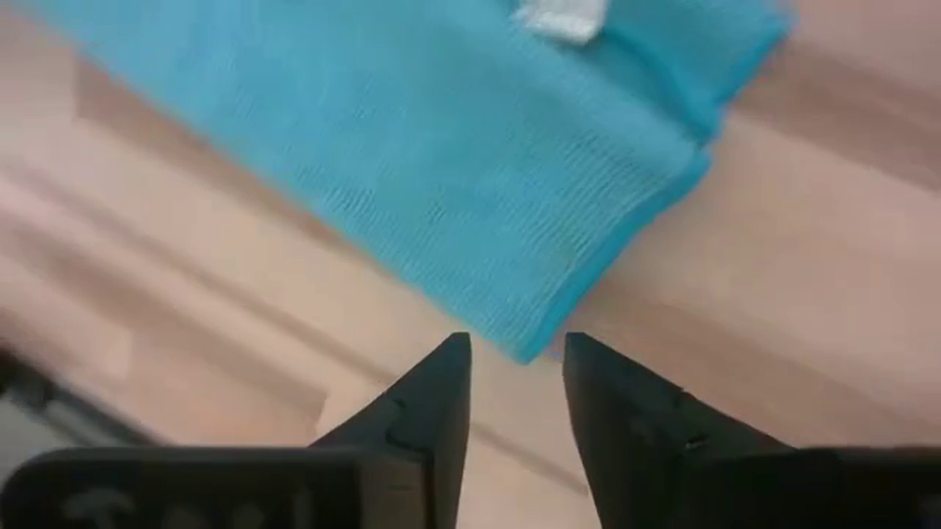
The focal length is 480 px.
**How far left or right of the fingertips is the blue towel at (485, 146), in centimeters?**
left by 0.6 centimeters

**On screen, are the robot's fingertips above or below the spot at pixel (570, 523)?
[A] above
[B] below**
[A] above

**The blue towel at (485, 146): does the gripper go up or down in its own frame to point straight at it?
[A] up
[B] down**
[A] up

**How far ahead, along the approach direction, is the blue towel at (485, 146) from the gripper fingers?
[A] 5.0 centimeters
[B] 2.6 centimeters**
[A] 5.0 centimeters

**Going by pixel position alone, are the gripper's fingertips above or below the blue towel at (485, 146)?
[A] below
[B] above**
[A] below

